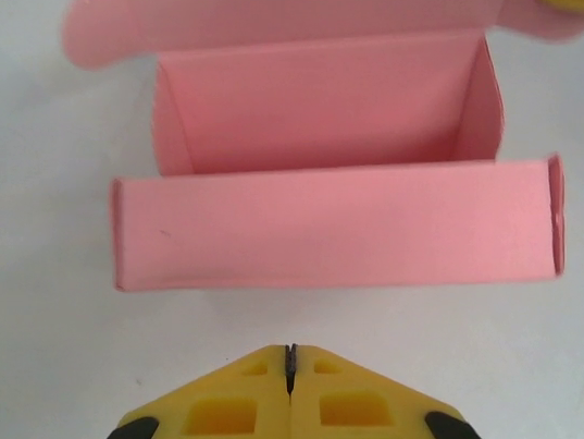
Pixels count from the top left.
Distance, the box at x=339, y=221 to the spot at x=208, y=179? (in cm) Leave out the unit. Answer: 4.7
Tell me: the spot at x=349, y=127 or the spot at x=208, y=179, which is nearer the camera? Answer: spot at x=208, y=179
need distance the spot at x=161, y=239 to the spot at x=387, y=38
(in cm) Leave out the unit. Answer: 12.3
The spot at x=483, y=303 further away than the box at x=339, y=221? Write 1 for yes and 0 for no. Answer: 1
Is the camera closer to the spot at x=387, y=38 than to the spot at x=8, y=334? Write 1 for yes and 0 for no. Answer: 1
